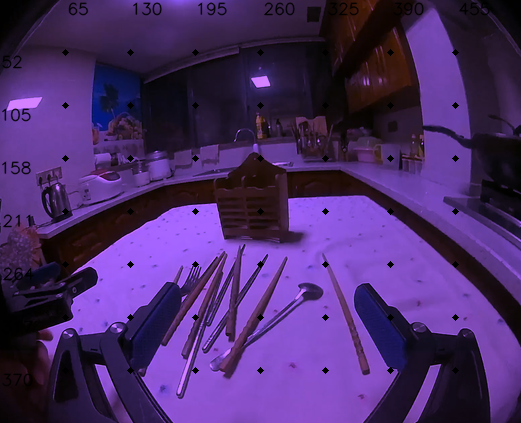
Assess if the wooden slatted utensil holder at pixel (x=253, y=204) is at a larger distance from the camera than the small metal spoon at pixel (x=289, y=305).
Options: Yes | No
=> Yes
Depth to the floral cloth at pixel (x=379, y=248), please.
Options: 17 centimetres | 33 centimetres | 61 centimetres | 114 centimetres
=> 33 centimetres
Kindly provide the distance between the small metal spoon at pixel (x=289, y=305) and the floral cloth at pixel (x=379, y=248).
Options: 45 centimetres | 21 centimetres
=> 21 centimetres
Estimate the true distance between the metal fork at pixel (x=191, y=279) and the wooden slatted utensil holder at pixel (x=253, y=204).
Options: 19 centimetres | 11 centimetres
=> 19 centimetres
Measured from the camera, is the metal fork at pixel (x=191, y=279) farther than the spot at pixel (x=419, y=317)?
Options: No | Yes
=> Yes
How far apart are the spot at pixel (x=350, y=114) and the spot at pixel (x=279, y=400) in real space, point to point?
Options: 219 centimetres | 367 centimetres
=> 219 centimetres
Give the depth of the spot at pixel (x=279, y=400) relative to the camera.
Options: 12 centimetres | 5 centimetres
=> 12 centimetres
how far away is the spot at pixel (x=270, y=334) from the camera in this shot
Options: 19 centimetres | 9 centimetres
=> 19 centimetres
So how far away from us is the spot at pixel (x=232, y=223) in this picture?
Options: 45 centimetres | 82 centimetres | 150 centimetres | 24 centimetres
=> 45 centimetres
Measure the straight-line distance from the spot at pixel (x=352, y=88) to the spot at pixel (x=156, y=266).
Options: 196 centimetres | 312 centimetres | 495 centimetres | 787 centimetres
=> 196 centimetres
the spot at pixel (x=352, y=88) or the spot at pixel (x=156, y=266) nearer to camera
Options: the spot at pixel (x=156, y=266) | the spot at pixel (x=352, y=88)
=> the spot at pixel (x=156, y=266)
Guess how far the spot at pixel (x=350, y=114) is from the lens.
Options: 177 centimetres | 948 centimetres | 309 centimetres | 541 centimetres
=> 177 centimetres
